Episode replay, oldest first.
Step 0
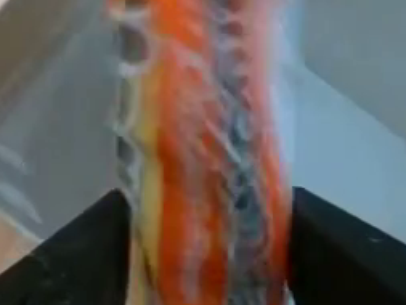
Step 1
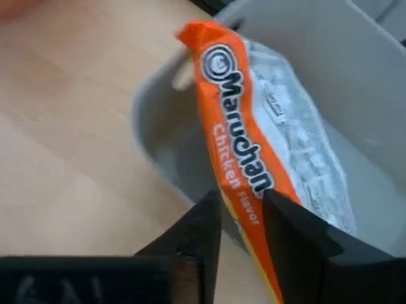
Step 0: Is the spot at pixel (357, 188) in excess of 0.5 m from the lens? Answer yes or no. No
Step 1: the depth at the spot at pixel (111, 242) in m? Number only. 0.166
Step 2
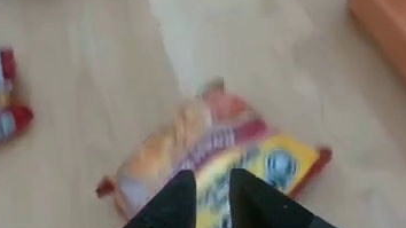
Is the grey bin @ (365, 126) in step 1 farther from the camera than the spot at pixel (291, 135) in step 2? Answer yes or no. No
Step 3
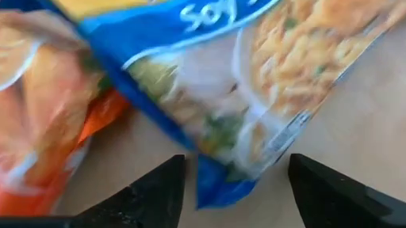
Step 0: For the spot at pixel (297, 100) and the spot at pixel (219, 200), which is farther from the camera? spot at pixel (297, 100)
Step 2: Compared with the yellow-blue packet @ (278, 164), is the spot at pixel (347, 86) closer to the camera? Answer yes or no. No
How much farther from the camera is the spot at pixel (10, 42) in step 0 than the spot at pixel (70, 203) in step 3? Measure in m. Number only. 0.058
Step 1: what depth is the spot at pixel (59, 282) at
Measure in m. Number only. 0.036
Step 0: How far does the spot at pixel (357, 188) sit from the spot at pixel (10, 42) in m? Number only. 0.146
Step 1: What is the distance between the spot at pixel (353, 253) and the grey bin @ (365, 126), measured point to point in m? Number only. 0.151
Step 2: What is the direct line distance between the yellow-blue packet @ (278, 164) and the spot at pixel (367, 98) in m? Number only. 0.114
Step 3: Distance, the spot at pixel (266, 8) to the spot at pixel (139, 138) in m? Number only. 0.071
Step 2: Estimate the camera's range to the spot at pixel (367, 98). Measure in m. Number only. 0.314
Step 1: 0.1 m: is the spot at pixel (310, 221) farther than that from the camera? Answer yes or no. No
